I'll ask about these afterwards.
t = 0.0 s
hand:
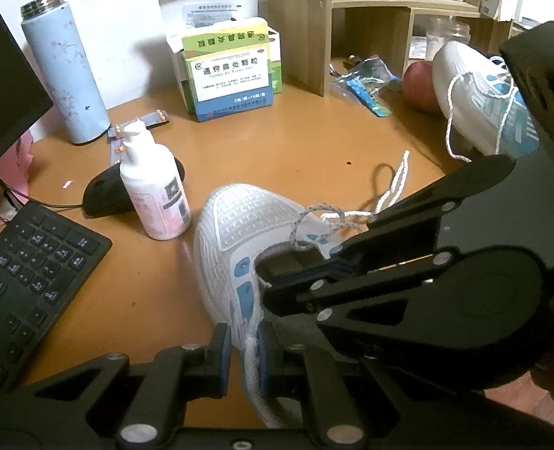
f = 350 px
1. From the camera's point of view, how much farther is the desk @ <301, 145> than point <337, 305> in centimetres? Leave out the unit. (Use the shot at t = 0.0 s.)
25.4
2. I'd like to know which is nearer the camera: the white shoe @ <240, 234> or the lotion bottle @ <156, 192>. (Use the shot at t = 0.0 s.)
white shoe
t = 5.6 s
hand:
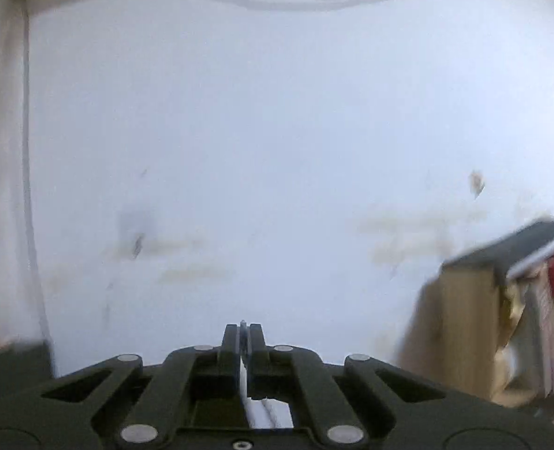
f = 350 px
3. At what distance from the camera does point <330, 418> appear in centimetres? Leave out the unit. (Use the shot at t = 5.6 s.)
6.2
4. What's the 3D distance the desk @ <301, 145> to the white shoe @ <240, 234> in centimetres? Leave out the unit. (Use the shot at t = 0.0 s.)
19.7
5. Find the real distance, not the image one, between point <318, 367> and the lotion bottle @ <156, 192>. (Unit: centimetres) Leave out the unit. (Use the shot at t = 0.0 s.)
21.0
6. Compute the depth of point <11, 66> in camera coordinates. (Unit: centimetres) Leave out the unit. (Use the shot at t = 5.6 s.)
61.4
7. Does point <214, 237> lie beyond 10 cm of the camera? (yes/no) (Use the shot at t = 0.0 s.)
Yes.
